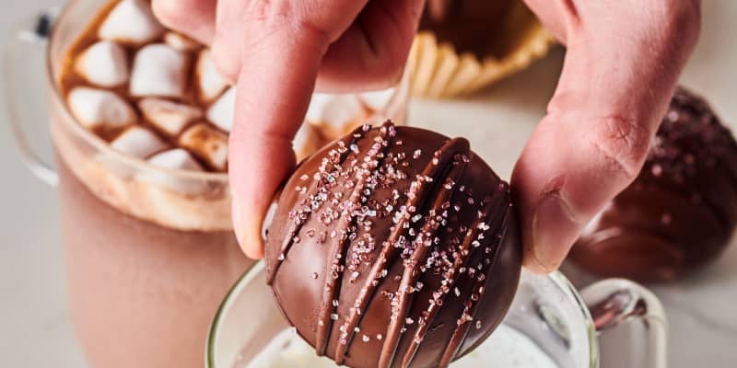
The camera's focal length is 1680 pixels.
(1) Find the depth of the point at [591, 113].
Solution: approx. 292 millimeters
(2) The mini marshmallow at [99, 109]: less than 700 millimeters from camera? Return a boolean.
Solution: true
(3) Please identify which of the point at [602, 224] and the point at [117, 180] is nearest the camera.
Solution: the point at [117, 180]
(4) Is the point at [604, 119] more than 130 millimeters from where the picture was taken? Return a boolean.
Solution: true
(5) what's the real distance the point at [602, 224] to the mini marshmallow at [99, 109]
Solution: approx. 139 millimeters
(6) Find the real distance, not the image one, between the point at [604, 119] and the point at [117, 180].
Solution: approx. 120 millimeters
